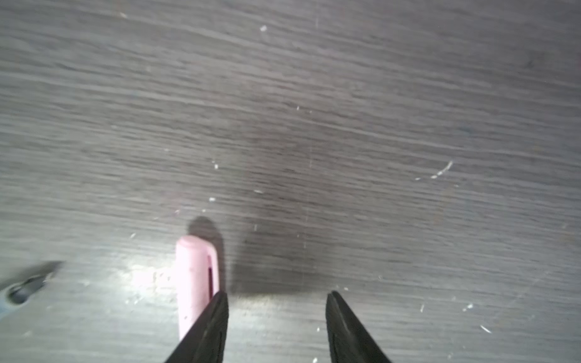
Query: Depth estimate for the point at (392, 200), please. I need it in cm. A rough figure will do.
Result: About 11 cm from the camera.
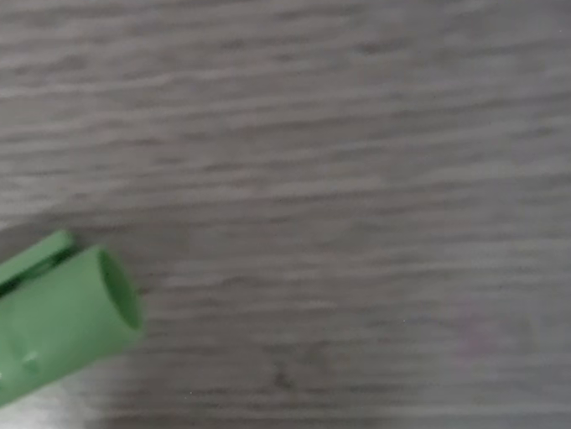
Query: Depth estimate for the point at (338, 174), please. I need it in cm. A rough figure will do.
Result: About 8 cm from the camera.
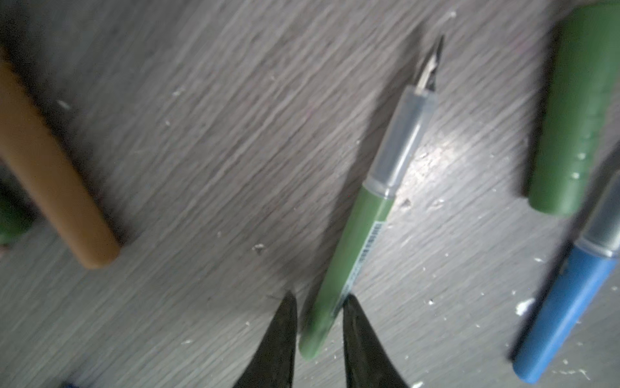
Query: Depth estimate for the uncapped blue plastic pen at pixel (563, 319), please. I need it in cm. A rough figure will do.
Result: About 10 cm from the camera.
